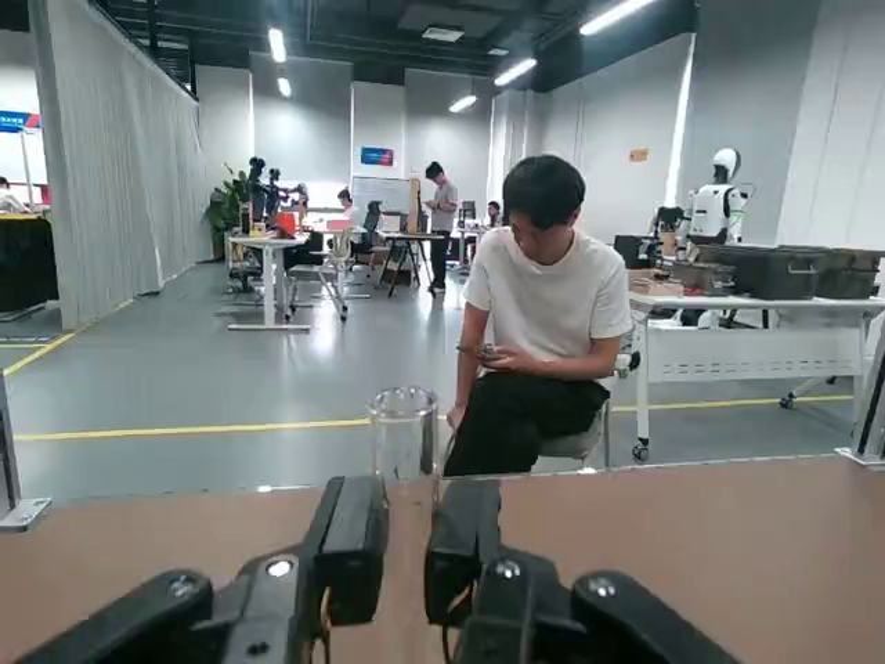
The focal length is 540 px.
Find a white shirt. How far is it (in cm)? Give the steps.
Pixel: (548, 310)
Edge pixels: (466, 290), (628, 299)
Size in the image = sqrt((628 - 466)^2 + (299 - 290)^2) = 162 px
Physical size: about 45.3 cm
Depth = focal length * physical size / size in the image = 540 * 45.3 / 162 = 151.0 cm
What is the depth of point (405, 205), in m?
6.712
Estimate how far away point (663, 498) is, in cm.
65.0
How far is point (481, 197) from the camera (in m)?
6.730
